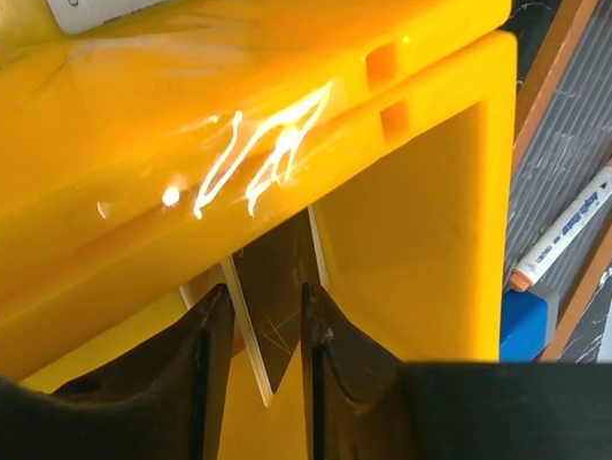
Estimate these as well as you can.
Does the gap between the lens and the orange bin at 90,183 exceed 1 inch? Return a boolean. True
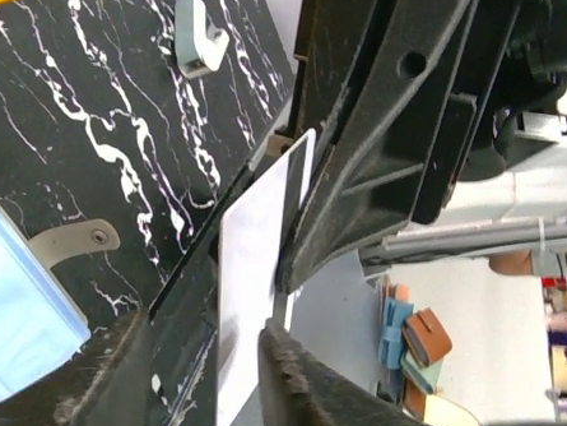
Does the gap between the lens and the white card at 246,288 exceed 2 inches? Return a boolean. True
